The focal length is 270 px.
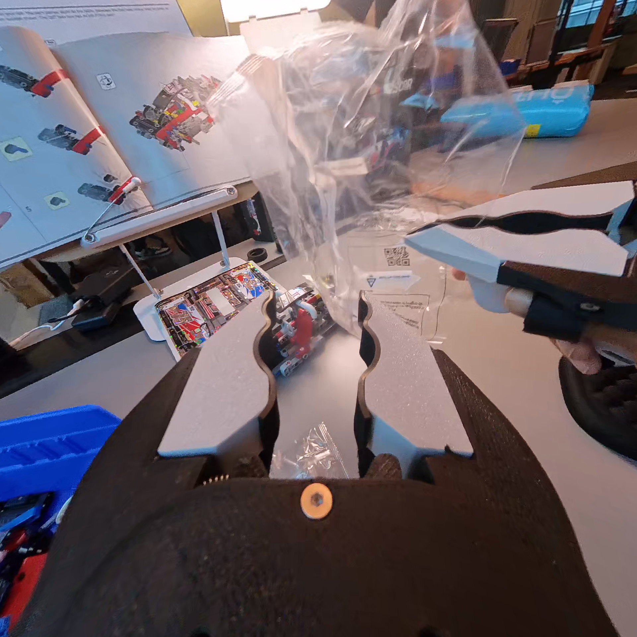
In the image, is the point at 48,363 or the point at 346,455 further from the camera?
the point at 48,363

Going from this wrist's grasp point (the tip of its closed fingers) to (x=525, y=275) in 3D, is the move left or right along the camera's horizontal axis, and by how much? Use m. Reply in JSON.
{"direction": "right", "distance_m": 0.093}

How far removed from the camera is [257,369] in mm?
84

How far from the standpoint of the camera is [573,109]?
730mm

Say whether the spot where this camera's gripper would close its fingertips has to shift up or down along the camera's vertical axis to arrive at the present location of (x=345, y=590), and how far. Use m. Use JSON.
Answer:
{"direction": "down", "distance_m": 0.055}

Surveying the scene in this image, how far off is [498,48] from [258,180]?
3197mm

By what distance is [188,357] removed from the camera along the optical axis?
89mm

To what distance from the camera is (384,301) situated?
1.120ft

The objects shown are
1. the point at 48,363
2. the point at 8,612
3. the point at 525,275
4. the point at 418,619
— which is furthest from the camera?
the point at 48,363

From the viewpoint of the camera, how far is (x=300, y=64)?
5.43 inches

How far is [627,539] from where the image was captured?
7.24 inches

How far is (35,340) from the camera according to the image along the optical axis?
471mm

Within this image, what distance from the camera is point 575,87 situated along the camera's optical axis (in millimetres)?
743

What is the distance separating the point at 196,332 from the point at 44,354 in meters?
0.261

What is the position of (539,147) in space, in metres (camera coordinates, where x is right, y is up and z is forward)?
(0.627, 0.485, 0.758)

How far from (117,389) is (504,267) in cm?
44.1

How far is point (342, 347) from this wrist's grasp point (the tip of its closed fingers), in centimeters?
21.2

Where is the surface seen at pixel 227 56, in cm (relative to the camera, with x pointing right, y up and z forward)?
(-13.5, 38.8, 39.6)

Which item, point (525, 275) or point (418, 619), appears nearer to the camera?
point (418, 619)

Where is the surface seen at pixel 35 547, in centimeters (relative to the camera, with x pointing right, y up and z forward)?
(-23.1, -18.7, 21.8)

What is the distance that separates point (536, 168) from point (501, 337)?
0.570 meters

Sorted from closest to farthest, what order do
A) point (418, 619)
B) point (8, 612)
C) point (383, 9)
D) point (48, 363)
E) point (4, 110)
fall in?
point (418, 619)
point (8, 612)
point (4, 110)
point (48, 363)
point (383, 9)

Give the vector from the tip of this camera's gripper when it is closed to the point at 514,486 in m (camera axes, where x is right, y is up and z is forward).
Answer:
(0.041, -0.050, -0.097)

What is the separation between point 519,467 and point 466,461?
11 mm

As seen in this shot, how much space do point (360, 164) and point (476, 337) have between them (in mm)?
274

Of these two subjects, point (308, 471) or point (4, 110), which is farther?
point (4, 110)

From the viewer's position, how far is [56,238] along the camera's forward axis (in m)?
0.315
